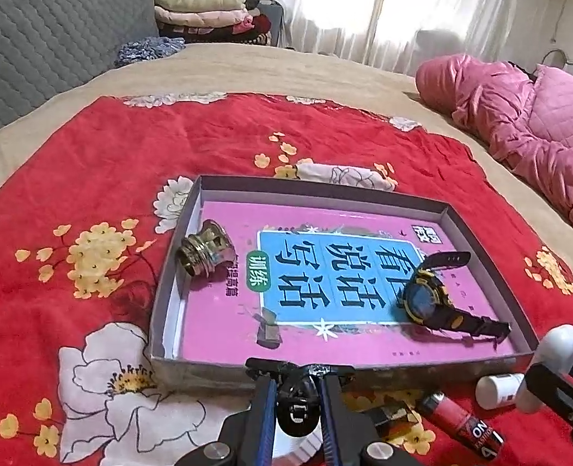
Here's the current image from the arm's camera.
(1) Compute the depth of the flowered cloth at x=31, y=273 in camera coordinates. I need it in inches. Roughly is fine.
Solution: 9 inches
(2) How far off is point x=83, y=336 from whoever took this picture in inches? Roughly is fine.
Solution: 8 inches
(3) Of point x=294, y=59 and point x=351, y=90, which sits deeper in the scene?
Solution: Point x=294, y=59
